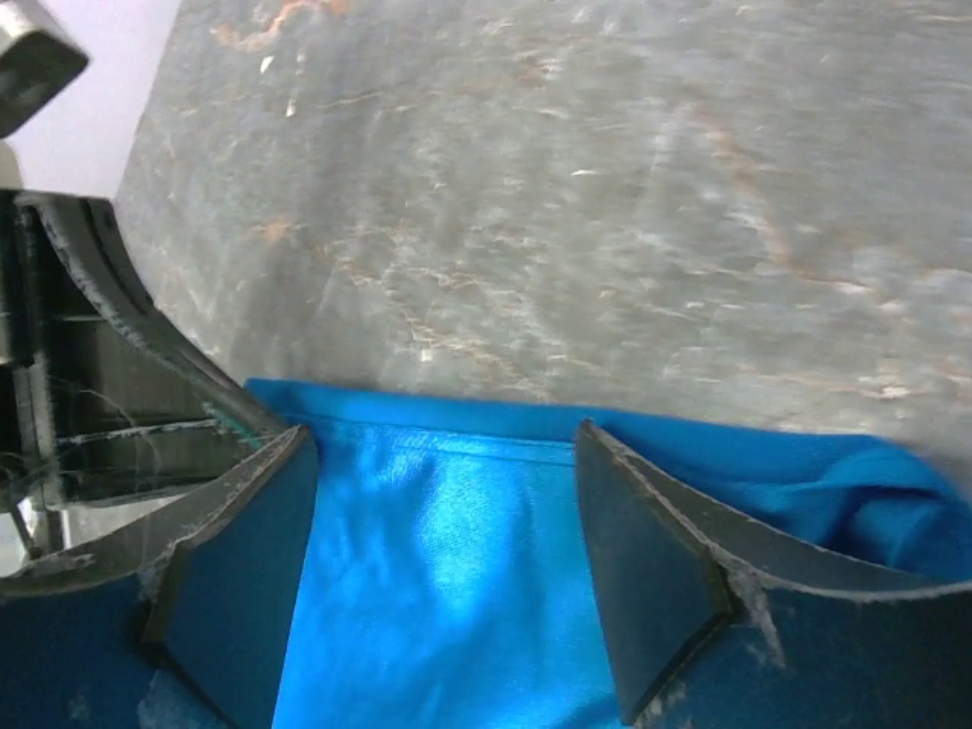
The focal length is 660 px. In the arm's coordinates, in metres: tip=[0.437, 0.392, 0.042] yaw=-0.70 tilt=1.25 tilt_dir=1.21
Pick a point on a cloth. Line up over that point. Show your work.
Cloth: pixel (448, 637)
Spot straight below the gripper: (518, 448)
Gap right in the image ≈ -0.028 m
Gap up in the image ≈ -0.049 m
Image right, in the arm's axes = (cos(yaw), sin(yaw)) = (cos(-0.70), sin(-0.70)) = (0.765, -0.644)
Image up, in the arm's axes = (-sin(yaw), cos(yaw)) = (0.644, 0.765)
Move = gap right * image right + gap up * image up = -0.028 * (0.765, -0.644) + (-0.049) * (0.644, 0.765) = (-0.053, -0.019) m
New position = tip + move = (0.437, 0.392) + (-0.053, -0.019) = (0.384, 0.373) m
Distance to move = sqrt((-0.053)^2 + (-0.019)^2) = 0.056 m
Lined up before moving (within 0.02 m)? 0.056 >= 0.02, so no
